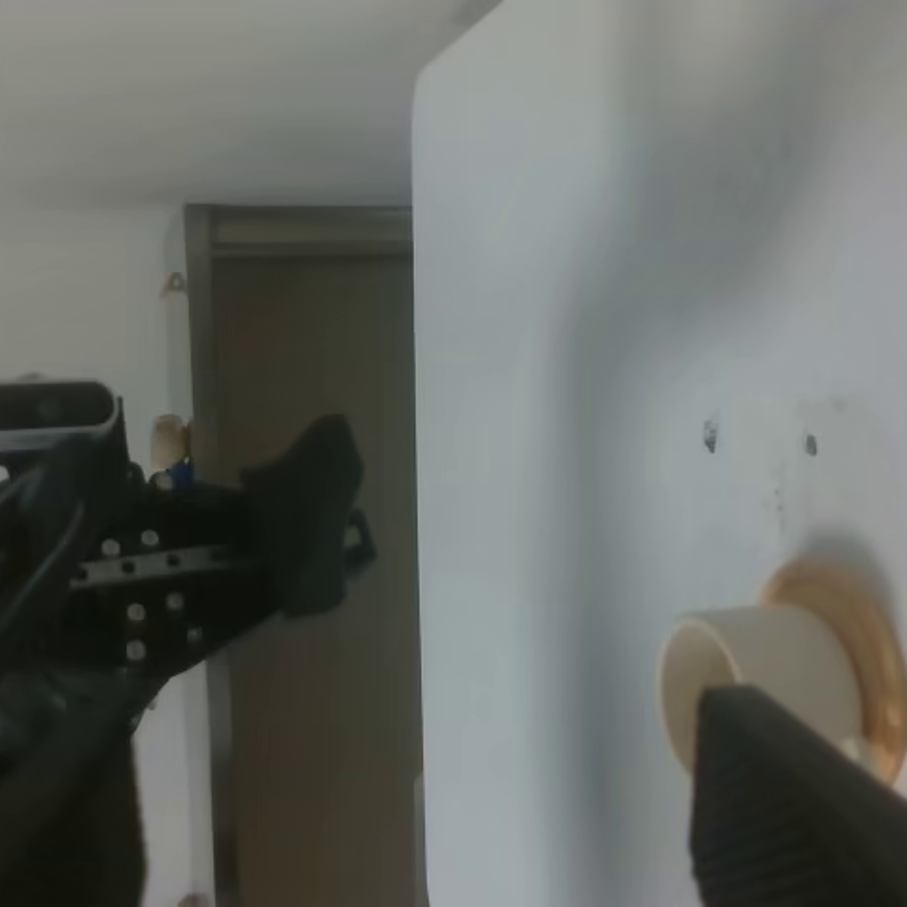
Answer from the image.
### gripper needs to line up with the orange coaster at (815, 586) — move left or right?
Right

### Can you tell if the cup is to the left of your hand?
Nope

